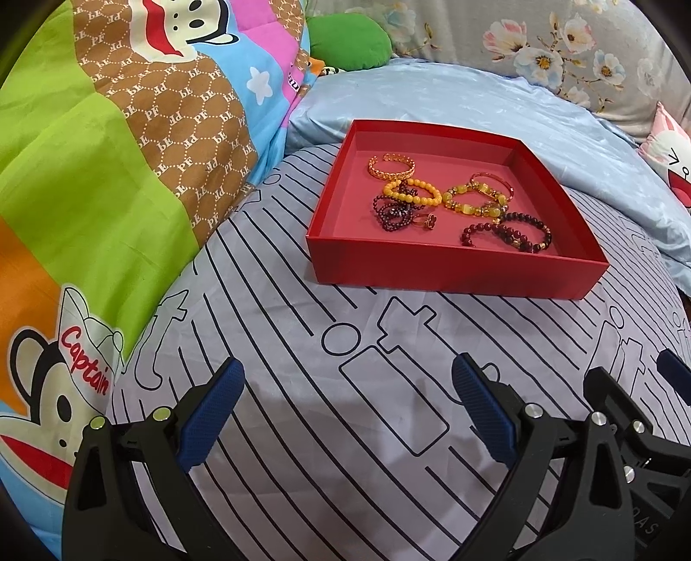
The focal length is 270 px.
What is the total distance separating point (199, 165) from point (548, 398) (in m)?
0.366

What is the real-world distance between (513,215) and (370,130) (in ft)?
0.694

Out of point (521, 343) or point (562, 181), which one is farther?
point (562, 181)

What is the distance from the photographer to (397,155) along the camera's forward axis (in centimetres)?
31.4

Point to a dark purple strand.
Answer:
(390, 212)

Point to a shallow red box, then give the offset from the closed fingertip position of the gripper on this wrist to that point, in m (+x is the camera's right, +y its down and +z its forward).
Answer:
(448, 268), offset (0.069, -0.043, 0.037)

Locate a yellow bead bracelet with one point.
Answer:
[412,193]

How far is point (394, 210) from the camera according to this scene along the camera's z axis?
0.243 metres

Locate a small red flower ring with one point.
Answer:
(425, 221)

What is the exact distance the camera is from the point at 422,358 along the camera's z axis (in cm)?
16.2

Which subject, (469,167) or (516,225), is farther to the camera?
(469,167)

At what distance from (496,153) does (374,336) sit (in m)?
0.317

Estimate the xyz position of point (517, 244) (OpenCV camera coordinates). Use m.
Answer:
(0.161, -0.034, 0.209)

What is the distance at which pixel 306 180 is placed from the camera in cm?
30.3

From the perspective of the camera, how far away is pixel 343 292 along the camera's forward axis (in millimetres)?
199

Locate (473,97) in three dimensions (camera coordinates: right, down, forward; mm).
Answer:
(294, -420, 451)

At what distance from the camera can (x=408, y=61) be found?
29.04 inches

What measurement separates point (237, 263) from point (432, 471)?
0.219 meters

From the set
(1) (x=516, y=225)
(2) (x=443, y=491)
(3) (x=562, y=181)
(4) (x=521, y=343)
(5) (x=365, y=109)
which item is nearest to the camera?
(2) (x=443, y=491)

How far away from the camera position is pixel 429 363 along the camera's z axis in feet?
0.522

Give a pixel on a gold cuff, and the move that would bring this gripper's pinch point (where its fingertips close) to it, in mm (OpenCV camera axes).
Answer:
(390, 166), offset (57, -177, 178)

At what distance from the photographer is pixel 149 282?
0.195 m

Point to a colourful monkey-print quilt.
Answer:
(108, 151)
